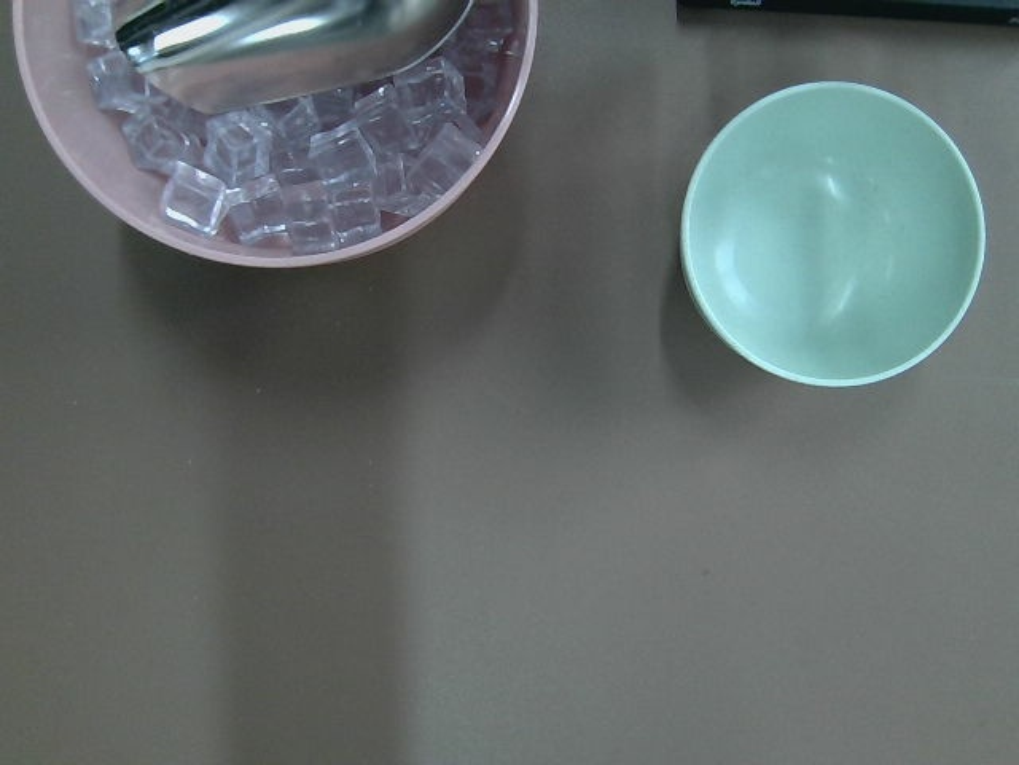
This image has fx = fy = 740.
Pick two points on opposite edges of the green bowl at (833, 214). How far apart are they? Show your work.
Physical size: about 13.4 cm
Edge pixels: (833, 83), (833, 384)
Size in pixels = 384 - 83 = 301 px
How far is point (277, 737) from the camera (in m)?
0.37
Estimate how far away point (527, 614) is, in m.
0.37
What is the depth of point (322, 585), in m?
0.37
